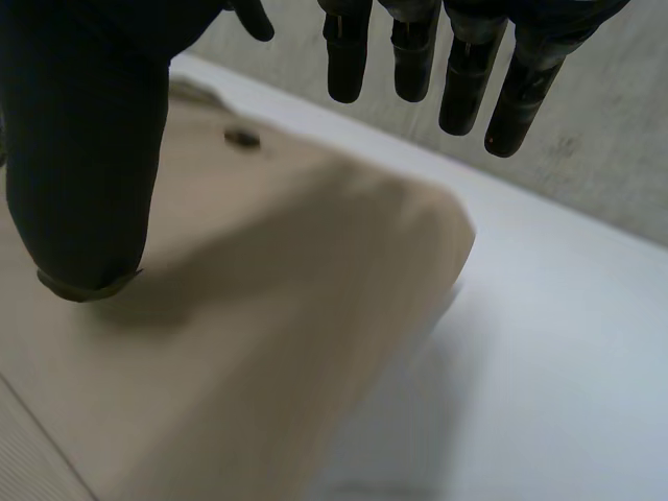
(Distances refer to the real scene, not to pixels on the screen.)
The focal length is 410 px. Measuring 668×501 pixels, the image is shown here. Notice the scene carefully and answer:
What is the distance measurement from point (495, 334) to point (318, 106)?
54.4cm

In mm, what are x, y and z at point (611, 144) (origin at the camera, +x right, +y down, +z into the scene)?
(343, -125, 497)

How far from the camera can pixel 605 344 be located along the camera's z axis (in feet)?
0.99

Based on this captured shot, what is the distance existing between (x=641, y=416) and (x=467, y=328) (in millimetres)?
110

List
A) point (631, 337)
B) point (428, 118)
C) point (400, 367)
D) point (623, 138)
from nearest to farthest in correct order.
point (400, 367) < point (631, 337) < point (623, 138) < point (428, 118)

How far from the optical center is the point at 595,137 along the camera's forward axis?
0.50m

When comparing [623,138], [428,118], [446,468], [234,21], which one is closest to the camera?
[446,468]

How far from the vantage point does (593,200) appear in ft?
1.72

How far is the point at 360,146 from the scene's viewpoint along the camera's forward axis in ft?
2.05

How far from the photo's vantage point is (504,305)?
31.7cm

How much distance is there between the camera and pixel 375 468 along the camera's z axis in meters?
0.18

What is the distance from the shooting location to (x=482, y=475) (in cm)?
18.4

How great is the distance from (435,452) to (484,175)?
1.570 ft

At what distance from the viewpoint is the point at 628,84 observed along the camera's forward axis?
0.47m

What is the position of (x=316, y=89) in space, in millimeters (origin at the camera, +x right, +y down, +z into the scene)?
(-23, -270, 702)

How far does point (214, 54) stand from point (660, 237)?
793mm

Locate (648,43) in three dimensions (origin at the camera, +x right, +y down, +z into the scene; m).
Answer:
(0.353, -0.226, 0.452)

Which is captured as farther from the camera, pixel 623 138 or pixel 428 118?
pixel 428 118

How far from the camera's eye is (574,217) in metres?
0.54

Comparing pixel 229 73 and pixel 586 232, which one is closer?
pixel 586 232

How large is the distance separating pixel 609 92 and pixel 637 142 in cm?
6.8

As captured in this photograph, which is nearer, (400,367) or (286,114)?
(400,367)

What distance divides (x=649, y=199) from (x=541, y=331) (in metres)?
0.33
